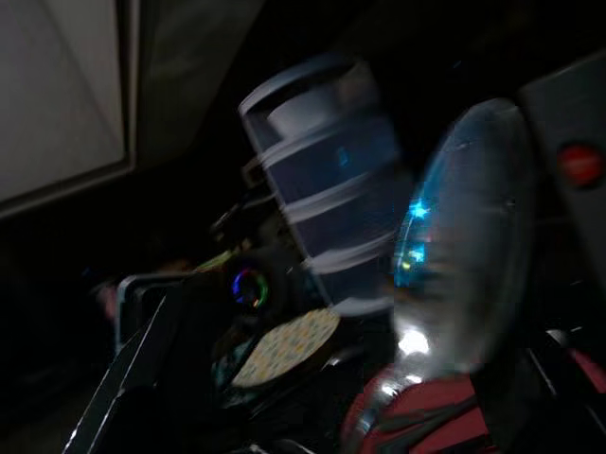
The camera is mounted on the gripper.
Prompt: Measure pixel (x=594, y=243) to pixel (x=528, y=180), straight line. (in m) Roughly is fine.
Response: 0.34 m or so.

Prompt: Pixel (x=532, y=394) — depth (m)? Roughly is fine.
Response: Maybe 0.07 m.

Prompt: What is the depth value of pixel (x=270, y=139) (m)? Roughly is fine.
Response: 0.63 m from the camera.

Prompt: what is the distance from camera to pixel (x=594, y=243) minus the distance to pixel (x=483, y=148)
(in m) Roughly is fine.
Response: 0.26 m.

